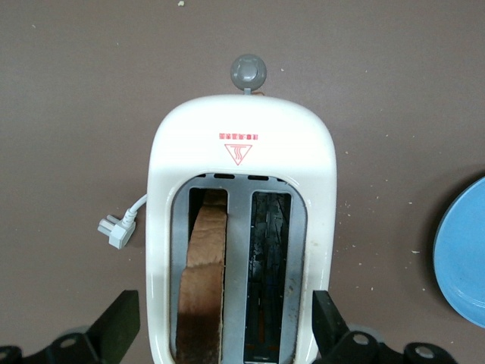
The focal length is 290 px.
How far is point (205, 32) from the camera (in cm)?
32.5
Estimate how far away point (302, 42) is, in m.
0.323
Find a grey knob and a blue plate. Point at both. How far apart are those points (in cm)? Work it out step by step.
Grey knob: pixel (248, 68), depth ≈ 19.2 cm
Blue plate: pixel (458, 255), depth ≈ 34.2 cm
Offset in the image plane ≈ 29.6 cm
Depth offset = 34.2 − 19.2 = 15.0 cm
Total distance = √(offset in the image plane² + depth offset²) = √(29.6² + 15.0²) = 33.2 cm
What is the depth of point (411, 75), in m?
0.323
